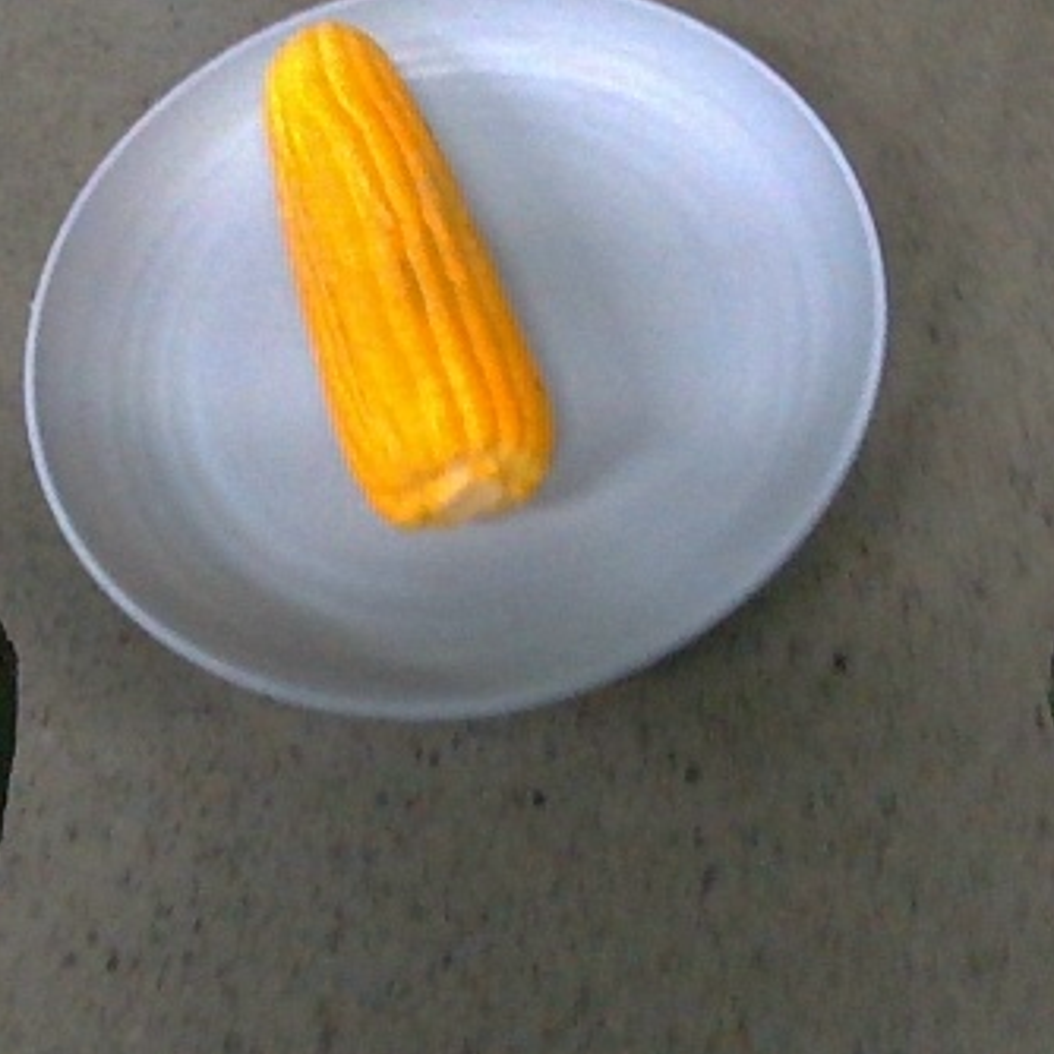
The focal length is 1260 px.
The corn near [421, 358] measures 5 centimeters across.
